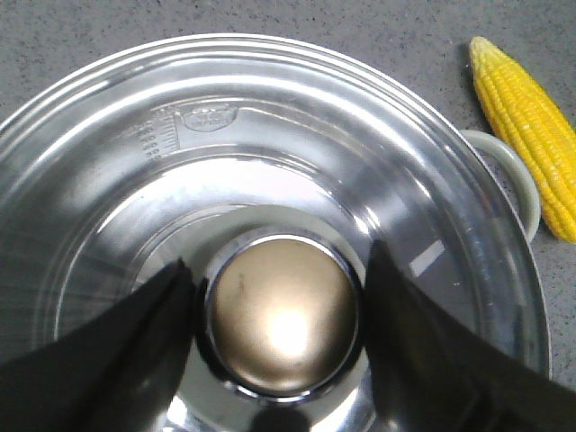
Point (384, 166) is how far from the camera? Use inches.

8.7 inches

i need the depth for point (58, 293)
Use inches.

8.4 inches

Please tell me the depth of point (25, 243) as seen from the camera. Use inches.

7.3 inches

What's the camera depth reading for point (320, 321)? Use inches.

4.1 inches

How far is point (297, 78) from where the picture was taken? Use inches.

8.0 inches

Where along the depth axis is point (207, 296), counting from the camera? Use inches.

4.1 inches

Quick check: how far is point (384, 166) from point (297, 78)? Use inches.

2.4 inches

